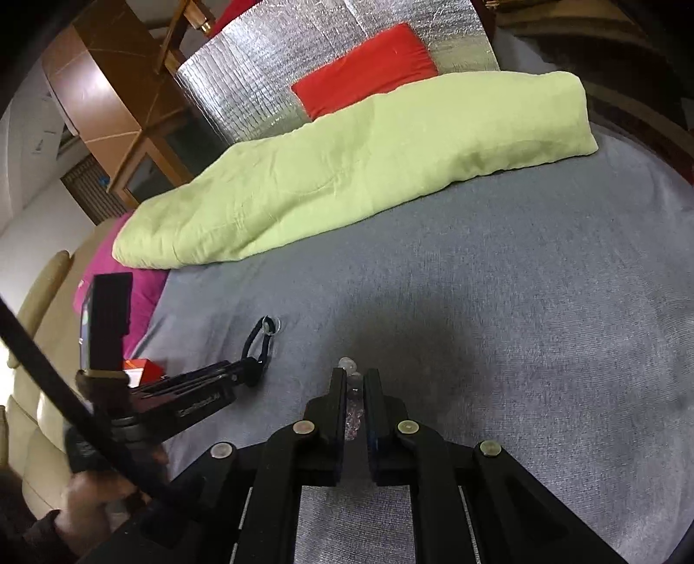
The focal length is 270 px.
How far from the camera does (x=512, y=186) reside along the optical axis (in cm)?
20.9

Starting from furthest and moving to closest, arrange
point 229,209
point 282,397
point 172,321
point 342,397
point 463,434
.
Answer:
point 172,321, point 229,209, point 282,397, point 463,434, point 342,397

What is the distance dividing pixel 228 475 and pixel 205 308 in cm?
34.7

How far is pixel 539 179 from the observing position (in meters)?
0.198

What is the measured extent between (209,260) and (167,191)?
0.673 metres

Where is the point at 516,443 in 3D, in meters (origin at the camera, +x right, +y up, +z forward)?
(0.083, -0.069, 0.102)

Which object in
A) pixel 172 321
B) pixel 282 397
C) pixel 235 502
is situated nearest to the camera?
pixel 235 502

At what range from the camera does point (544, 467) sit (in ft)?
0.284

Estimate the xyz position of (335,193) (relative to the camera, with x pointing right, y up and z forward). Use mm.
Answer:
(-18, 132, 294)

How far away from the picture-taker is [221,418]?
8.03 inches

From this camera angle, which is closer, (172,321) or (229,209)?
(229,209)

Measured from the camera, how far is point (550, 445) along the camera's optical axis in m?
0.091

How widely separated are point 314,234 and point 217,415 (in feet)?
0.758

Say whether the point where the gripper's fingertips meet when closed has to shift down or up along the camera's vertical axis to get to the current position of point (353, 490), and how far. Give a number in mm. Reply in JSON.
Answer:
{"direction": "down", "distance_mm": 67}

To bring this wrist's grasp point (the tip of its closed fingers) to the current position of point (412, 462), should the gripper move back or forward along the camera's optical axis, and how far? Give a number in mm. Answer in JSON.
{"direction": "back", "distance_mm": 66}

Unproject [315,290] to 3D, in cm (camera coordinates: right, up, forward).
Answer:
(-3.3, 1.4, 24.7)

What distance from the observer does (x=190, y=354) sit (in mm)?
299

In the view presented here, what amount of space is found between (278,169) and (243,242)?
0.383 ft

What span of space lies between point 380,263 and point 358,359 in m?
0.090

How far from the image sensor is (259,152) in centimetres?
45.4

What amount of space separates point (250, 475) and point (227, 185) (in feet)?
1.332

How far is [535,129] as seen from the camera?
174mm

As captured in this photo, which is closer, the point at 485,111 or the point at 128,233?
the point at 485,111

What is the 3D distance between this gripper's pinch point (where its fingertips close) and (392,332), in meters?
0.059

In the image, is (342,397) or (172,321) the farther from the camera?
(172,321)

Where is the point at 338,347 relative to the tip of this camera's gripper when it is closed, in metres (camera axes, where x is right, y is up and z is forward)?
(-0.010, 0.006, 0.062)

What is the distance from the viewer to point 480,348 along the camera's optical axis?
0.143 metres
